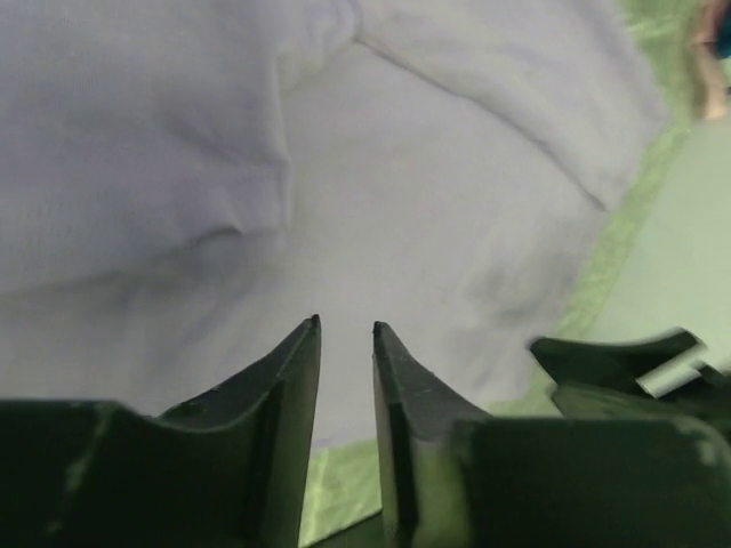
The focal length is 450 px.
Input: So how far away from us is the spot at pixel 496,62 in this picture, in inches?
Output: 9.9 in.
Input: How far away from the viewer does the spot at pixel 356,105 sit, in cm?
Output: 20.2 cm.
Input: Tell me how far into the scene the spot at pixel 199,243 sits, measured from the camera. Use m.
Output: 0.177 m.
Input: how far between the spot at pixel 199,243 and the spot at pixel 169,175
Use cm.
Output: 3.0 cm.
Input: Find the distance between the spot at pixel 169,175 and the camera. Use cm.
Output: 15.8 cm.
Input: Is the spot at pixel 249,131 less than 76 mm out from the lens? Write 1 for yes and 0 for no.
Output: 0
